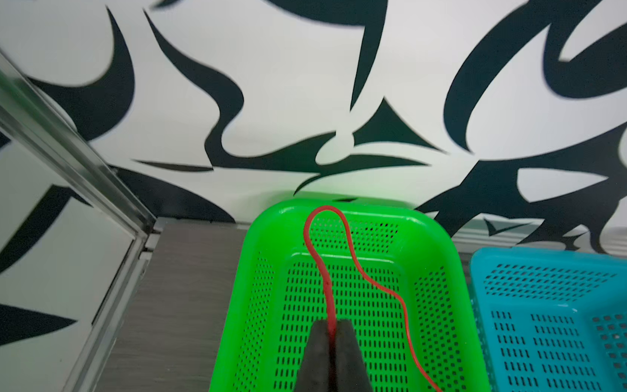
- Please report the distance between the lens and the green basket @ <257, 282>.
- 0.303 m, roughly.
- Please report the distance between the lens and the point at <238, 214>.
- 0.419 m, roughly.
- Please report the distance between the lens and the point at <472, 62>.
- 0.203 m, roughly.
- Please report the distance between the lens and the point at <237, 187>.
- 0.362 m, roughly.
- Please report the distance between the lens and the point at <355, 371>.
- 0.068 m, roughly.
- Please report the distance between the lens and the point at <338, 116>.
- 0.256 m, roughly.
